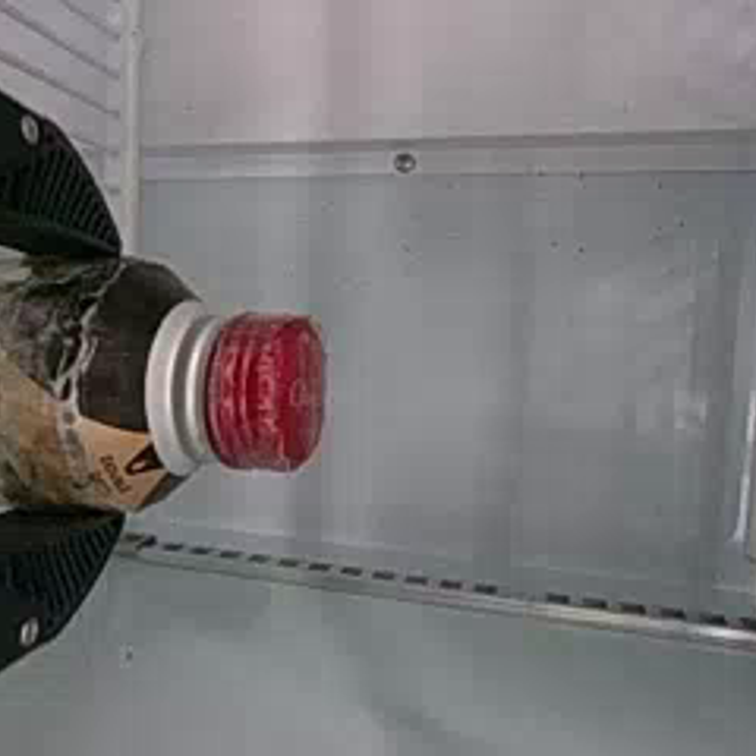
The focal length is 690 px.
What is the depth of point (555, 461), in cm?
29.4
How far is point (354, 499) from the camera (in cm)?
32.0
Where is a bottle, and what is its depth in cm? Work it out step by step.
Position in the image: (26, 382)
Edge pixels: (51, 505), (62, 260)
Span in the image = sqrt((62 - 51)^2 + (505 - 260)^2) = 245 px
Real span ≈ 6.3 cm
Distance = focal length * real span / span in the image = 690 * 6.3 / 245 = 17.7 cm
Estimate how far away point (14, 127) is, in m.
0.148
